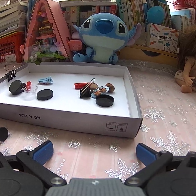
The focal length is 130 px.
| object width the black lid at (104, 101) (cm) | 3.3 |
| nearest pick (the black lid at (104, 101), the shallow white cardboard box at (62, 121)) | shallow white cardboard box |
| farthest of the Stitch plush at (102, 34) and the small figurine charm at (100, 91) | Stitch plush |
